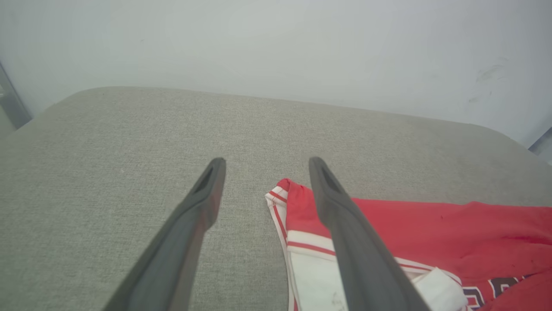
I want the depth gap: how far behind the garment at pixel (x=452, y=233) is point (x=508, y=154)? In meters, please. No need to be exact. Digits only.
0.19
Say the depth of point (x=224, y=230). In meters, please. No need to be exact. Digits only.
0.21
I'd like the distance from the camera to point (x=321, y=258). In meters, please. No need to be exact. Digits only.
0.20
Which of point (x=402, y=32) and point (x=447, y=138) is at the front, depth-wise?
point (x=447, y=138)
Find the depth of point (x=136, y=54). In meters, please. No need to be exact. Digits only.
0.54
Find the real distance, not the image one, between point (x=136, y=54) and the garment at pixel (x=452, y=233). In meters, please. No need to be exact. Digits only.
0.73
What's the distance from my viewpoint to point (x=43, y=36)? In meters, please. No need to be exact. Digits only.
0.49
For the log: distance between point (x=321, y=258) and point (x=43, y=36)? In meters, please. No need to be exact. Digits only.
0.80
